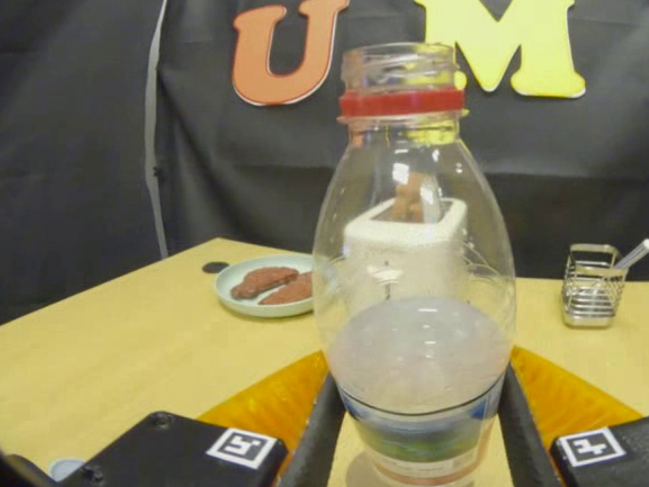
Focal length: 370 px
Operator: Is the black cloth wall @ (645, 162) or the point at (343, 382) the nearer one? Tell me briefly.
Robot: The point at (343, 382) is nearer the lens.
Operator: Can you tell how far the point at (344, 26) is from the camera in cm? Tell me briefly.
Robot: About 68.9 centimeters from the camera.
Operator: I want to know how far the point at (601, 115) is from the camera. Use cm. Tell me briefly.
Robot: It's about 48.2 centimeters away.
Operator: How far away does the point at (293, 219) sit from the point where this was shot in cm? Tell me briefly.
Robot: About 83.1 centimeters.
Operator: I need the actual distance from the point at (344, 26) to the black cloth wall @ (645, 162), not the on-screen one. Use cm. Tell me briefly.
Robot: My estimate is 71.2 centimeters.
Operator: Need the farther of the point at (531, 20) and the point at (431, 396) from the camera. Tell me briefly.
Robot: The point at (531, 20), it's more distant.
